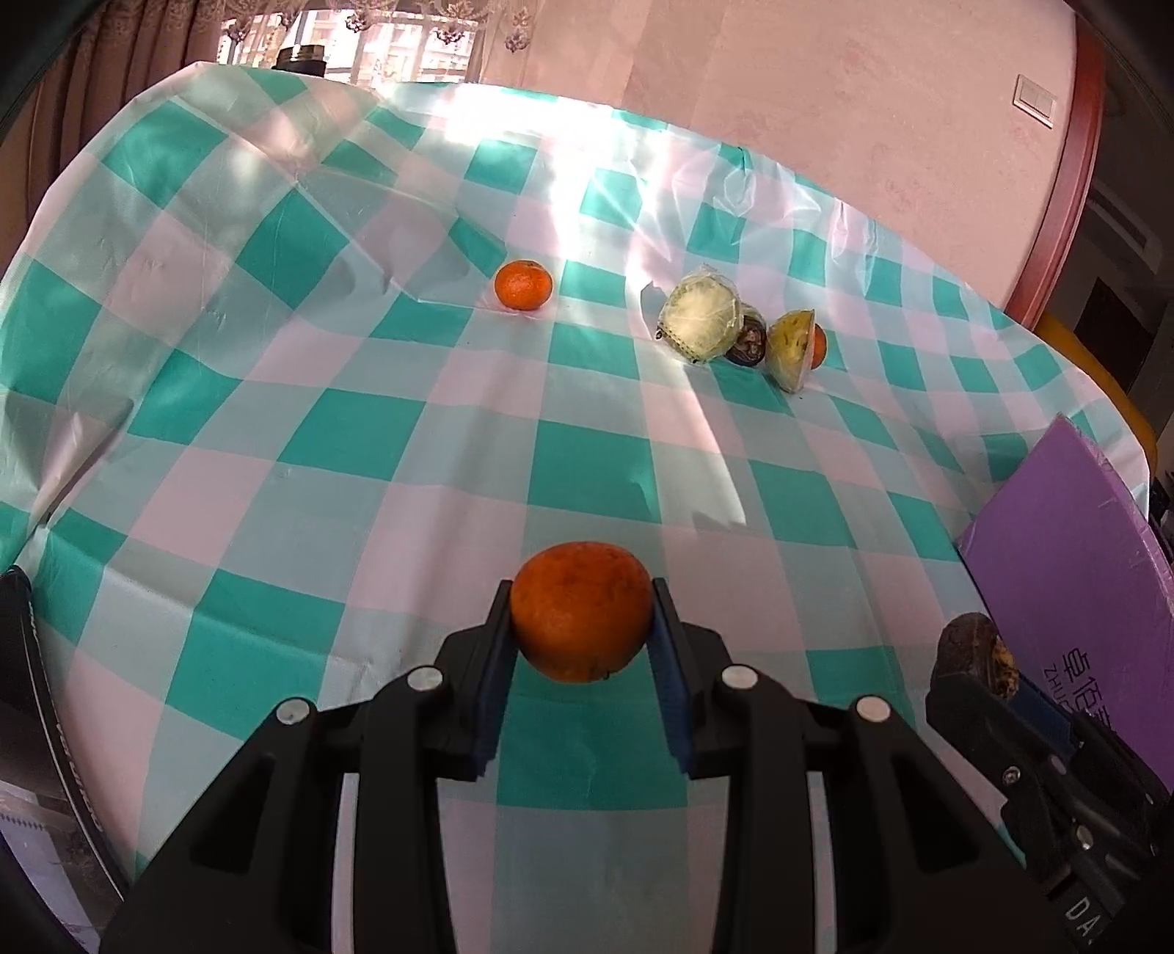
Question: To find the teal-and-white checked cloth @ [283, 439] in a copy of this photo rotated 180 degrees, should you look on the left or right?
Answer: Right.

Question: Counting pixel columns from the left edge, does the teal-and-white checked cloth @ [283, 439] come after the middle column?
Answer: No.

